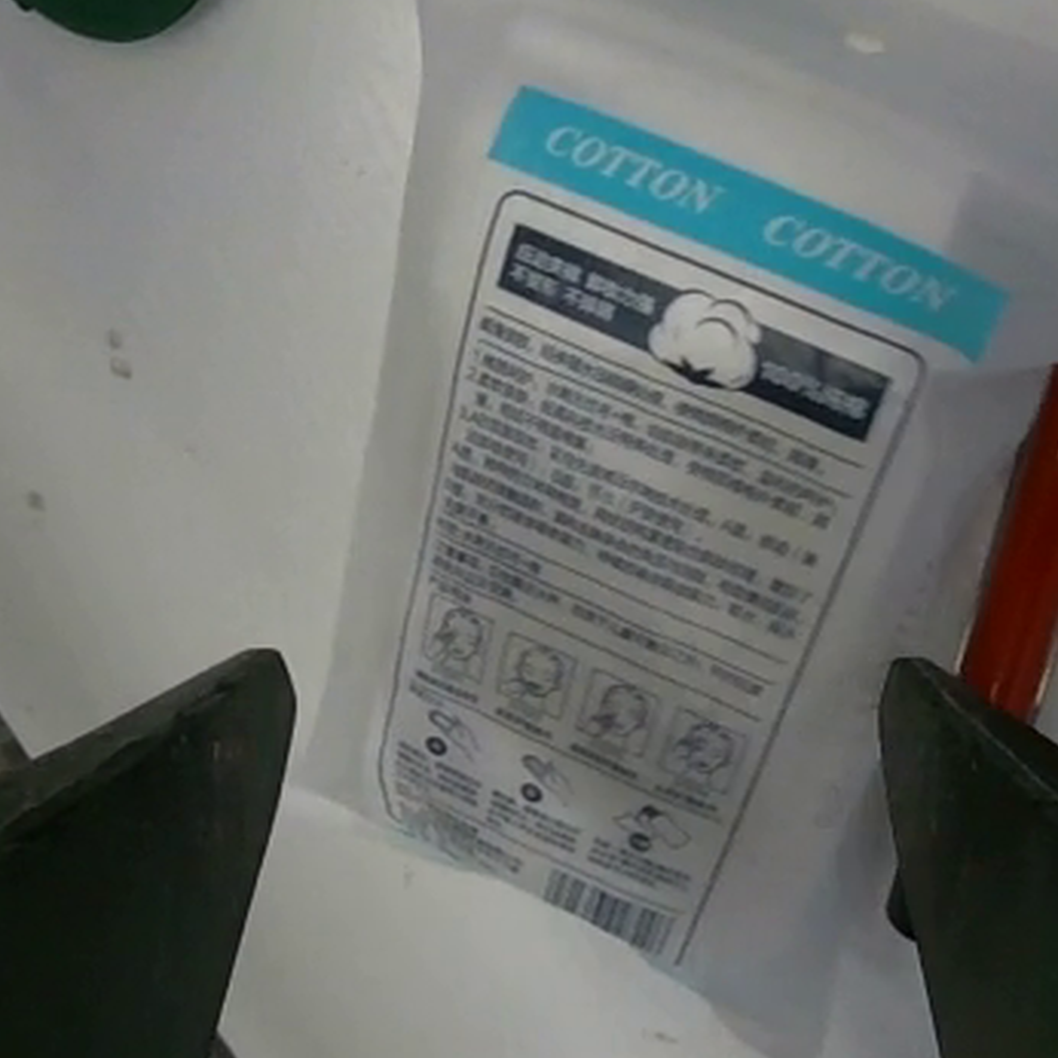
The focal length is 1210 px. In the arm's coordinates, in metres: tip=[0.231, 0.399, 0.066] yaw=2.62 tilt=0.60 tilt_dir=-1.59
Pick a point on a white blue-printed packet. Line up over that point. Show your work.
White blue-printed packet: pixel (778, 194)
Going straight down, the gripper lands at: (599, 658)
Error right in the image ~ 0.020 m
Error up in the image ~ 0.058 m
Image right, in the arm's axes = (cos(yaw), sin(yaw)) = (cos(2.62), sin(2.62)) = (-0.867, 0.498)
Image up, in the arm's axes = (-sin(yaw), cos(yaw)) = (-0.498, -0.867)
Move = error right * image right + error up * image up = 0.020 * (-0.867, 0.498) + 0.058 * (-0.498, -0.867) = (-0.046, -0.040) m
Goal = tip + move = (0.231, 0.399) + (-0.046, -0.040) = (0.185, 0.359) m
Length of the move = sqrt((-0.046)**2 + (-0.040)**2) = 0.061 m
Lined up already (within 0.02 m)? 0.061 >= 0.02, so no
